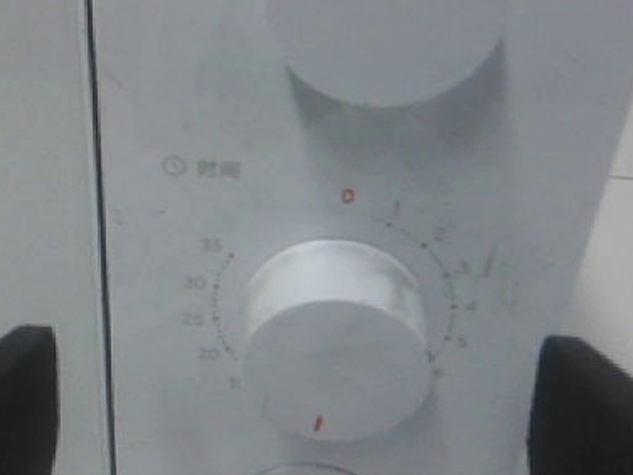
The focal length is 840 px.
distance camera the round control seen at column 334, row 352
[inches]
6.1 in.

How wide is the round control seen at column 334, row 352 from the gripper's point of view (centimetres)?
3.2 cm.

